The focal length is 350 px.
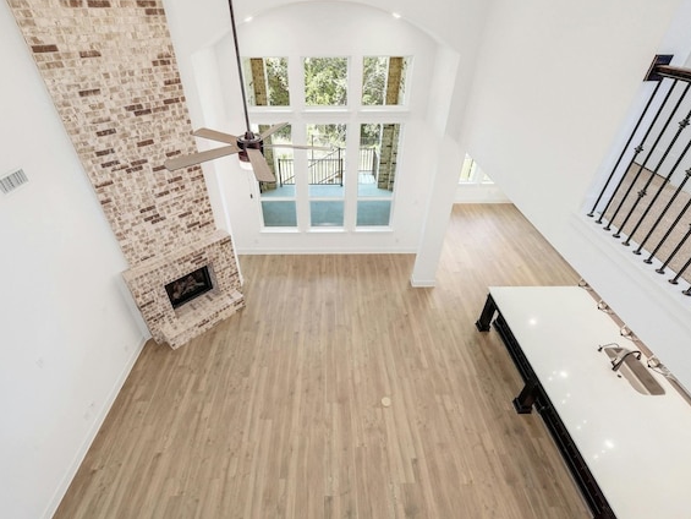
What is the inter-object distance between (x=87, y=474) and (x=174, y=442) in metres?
0.87

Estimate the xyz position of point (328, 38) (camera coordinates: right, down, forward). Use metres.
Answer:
(-0.25, -3.04, 4.76)

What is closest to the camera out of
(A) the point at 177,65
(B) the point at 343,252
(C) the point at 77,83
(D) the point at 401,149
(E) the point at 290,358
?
(C) the point at 77,83

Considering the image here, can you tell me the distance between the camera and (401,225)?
6.63m

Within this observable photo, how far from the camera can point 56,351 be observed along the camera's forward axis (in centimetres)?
331

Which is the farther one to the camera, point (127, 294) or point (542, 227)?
point (127, 294)

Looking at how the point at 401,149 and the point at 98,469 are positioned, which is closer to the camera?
the point at 98,469

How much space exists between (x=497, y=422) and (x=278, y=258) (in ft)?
14.6

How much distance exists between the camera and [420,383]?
4.62 meters

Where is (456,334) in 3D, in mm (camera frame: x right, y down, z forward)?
(1662, 1134, 5317)

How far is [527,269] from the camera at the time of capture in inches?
266

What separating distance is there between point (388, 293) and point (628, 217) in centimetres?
399

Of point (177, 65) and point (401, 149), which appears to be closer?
point (177, 65)

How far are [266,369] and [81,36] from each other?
4173 millimetres

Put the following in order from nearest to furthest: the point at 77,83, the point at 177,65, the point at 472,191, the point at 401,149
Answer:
1. the point at 77,83
2. the point at 177,65
3. the point at 401,149
4. the point at 472,191

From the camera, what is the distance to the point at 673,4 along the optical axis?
191 cm

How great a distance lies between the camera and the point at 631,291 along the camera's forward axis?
2.18 meters

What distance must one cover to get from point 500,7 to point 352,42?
6.56 feet

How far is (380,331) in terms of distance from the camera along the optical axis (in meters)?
5.33

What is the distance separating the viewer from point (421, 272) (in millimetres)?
6043

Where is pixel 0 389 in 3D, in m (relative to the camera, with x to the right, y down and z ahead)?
(-2.84, 1.07, 2.71)

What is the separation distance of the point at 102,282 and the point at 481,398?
4852mm

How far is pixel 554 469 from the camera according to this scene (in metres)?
3.83
